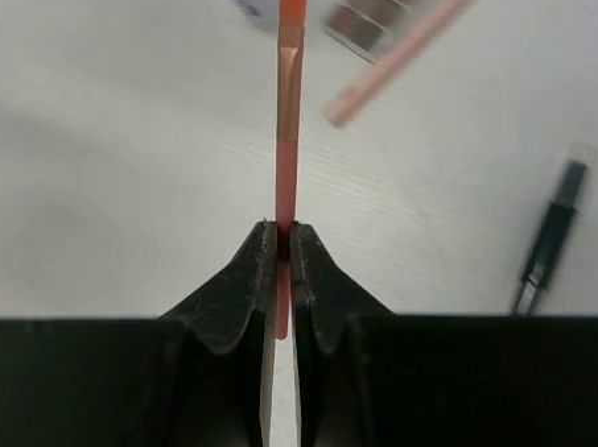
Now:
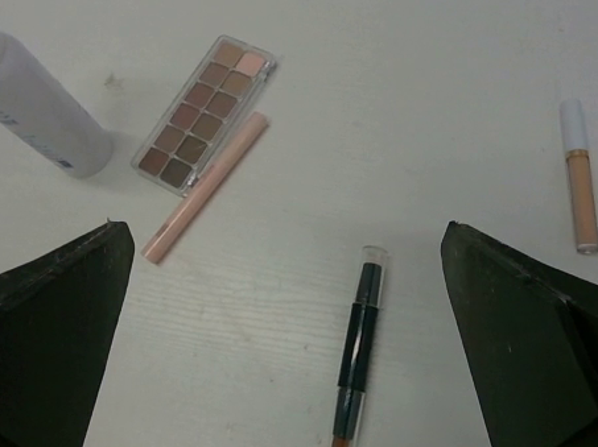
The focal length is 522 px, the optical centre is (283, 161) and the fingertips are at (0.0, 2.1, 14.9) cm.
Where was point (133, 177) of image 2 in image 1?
[318, 34]
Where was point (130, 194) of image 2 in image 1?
[311, 51]
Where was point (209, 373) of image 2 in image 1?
[380, 243]
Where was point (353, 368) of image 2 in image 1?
[537, 267]
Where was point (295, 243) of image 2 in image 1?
[490, 126]
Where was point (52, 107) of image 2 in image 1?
out of view
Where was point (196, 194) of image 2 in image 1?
[386, 61]
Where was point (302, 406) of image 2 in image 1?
[472, 289]
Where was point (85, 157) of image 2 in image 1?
[272, 7]
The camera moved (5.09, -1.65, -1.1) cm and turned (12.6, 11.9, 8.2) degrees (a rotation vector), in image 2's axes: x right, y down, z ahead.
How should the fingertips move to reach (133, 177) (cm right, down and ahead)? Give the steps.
Match in image 1: (318, 34)
Lens distortion: small
Corrected for the turn = (318, 34) rotated by (-12.6, -11.9, -8.2) degrees = (199, 155)
Parallax in x = 199 - 133 = 66 px
Pixels from centre = 199 - 283 = -84 px
Depth = (focal length · move right - pixels from centre · move ahead) / parallax = (522 · 5.09 - (-84) · (-1.1)) / 66 = (2656.98 - 92.4) / 66 = 2564.58 / 66 = 38.9 cm
Right of the camera = (x - centre x) · depth / focal length = (133 - 283) · 38.9 / 522 = -11.2 cm
Down from the camera = (y - centre y) · depth / focal length = (177 - 161) · 38.9 / 522 = 1.2 cm
From the fingertips = (right, down, depth) - fingertips = (-11.2, 1.2, 38.9) - (0.0, 2.1, 14.9) = (-11.2, -0.9, 24.0) cm
Is that point where the fingertips would close? no
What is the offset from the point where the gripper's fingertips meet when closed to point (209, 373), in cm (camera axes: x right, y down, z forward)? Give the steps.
Match in image 1: (380, 243)
Lens distortion: small
Corrected for the turn = (380, 243) rotated by (-12.6, -11.9, -8.2) degrees = (292, 356)
Parallax in x = 292 - 209 = 83 px
Pixels from centre = 292 - 283 = 9 px
Depth = (focal length · move right - pixels from centre · move ahead) / parallax = (522 · 5.09 - 9 · (-1.1)) / 83 = (2656.98 - (-9.9)) / 83 = 2666.88 / 83 = 32.1 cm
Right of the camera = (x - centre x) · depth / focal length = (209 - 283) · 32.1 / 522 = -4.6 cm
Down from the camera = (y - centre y) · depth / focal length = (373 - 161) · 32.1 / 522 = 13.0 cm
From the fingertips = (right, down, depth) - fingertips = (-4.6, 13.0, 32.1) - (0.0, 2.1, 14.9) = (-4.6, 10.9, 17.2) cm
Is that point where the fingertips would close? no
